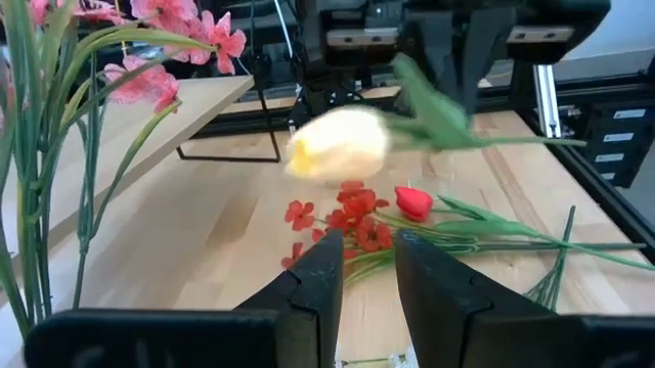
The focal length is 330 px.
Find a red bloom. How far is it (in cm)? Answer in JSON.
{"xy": [415, 200], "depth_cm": 38.8}
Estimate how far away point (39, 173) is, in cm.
14.8
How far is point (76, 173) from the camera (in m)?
0.30
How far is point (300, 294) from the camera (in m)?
0.06
